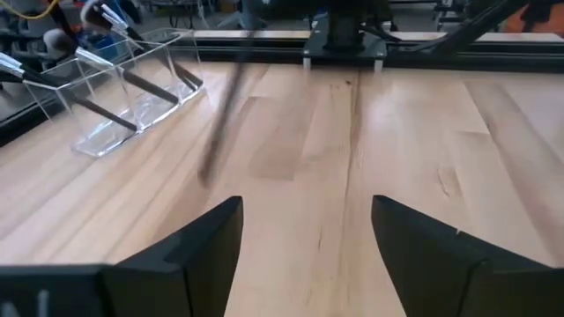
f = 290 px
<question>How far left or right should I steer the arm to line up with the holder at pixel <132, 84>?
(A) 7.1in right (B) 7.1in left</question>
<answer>(B) 7.1in left</answer>
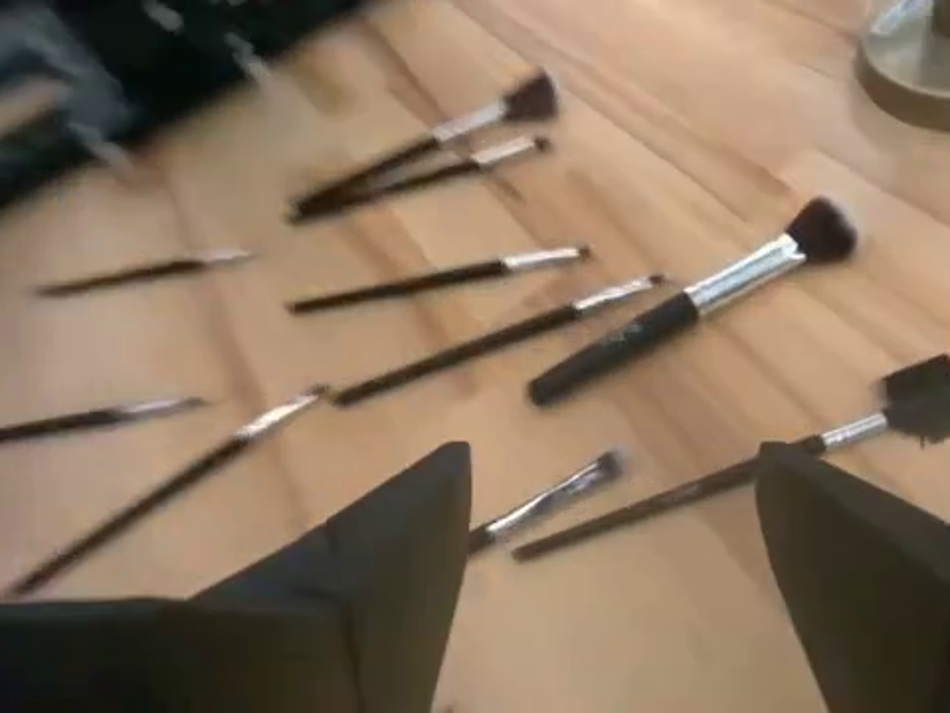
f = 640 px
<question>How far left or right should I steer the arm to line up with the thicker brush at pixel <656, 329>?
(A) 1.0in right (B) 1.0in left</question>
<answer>(A) 1.0in right</answer>
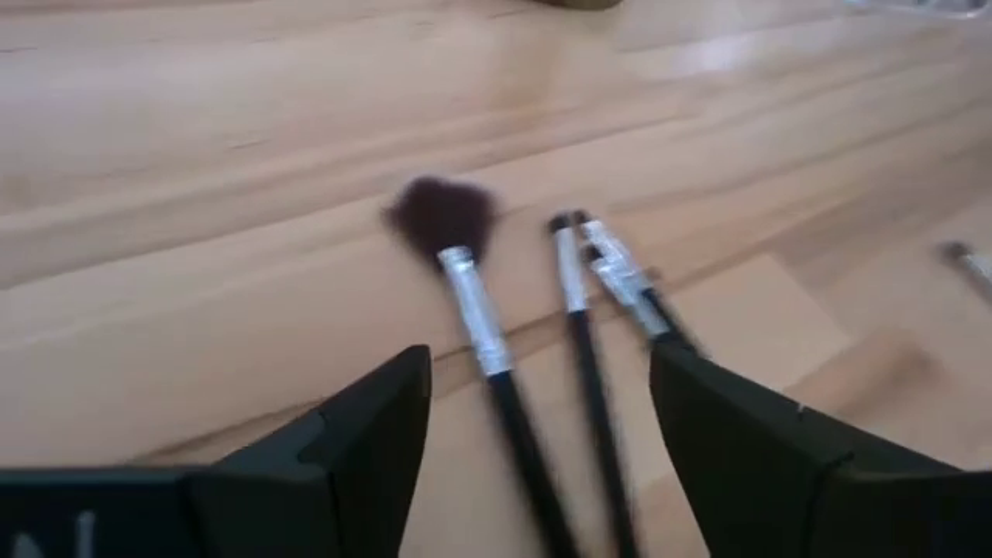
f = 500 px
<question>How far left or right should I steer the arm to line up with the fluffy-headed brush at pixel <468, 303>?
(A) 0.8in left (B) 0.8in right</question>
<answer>(A) 0.8in left</answer>
